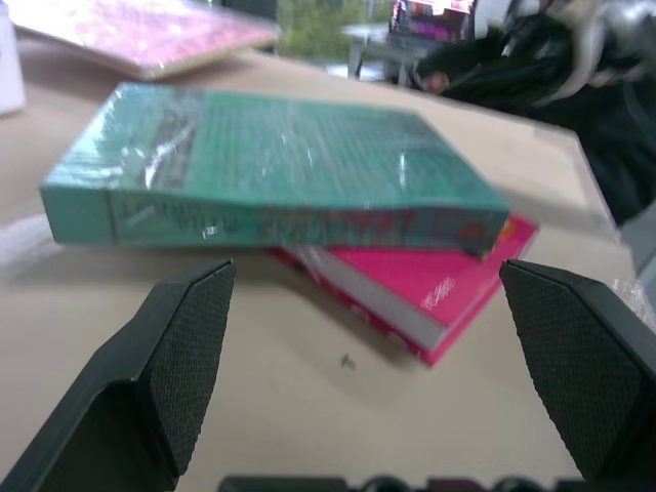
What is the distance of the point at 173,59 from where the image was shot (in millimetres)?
437

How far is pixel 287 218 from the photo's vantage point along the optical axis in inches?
8.05

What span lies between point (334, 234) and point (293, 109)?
139 mm

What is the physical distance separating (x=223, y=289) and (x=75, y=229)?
0.449 ft

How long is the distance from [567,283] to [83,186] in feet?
0.636

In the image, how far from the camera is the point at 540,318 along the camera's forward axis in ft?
0.283

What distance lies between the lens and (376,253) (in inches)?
8.63

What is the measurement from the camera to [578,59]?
285mm

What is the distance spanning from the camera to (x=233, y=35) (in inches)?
21.41

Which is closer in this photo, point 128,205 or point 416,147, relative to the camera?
point 128,205

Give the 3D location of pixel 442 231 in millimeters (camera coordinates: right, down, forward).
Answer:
(63, -10, 222)

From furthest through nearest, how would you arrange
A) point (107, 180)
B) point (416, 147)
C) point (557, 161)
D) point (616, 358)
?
point (557, 161) > point (416, 147) > point (107, 180) > point (616, 358)

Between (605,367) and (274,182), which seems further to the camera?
(274,182)

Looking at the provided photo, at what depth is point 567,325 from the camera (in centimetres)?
7.7

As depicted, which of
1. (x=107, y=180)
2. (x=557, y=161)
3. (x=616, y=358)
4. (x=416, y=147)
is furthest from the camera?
(x=557, y=161)

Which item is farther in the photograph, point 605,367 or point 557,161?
point 557,161

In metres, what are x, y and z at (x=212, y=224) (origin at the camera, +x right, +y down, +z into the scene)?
(-0.057, -0.012, 0.202)

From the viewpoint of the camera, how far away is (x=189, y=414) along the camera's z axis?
2.88 inches

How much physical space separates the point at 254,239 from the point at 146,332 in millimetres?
145

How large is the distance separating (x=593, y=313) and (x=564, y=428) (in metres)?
0.024

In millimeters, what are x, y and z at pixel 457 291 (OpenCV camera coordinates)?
(65, 21, 203)

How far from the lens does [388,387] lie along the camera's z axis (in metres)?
0.186

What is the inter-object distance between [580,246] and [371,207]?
0.221 metres
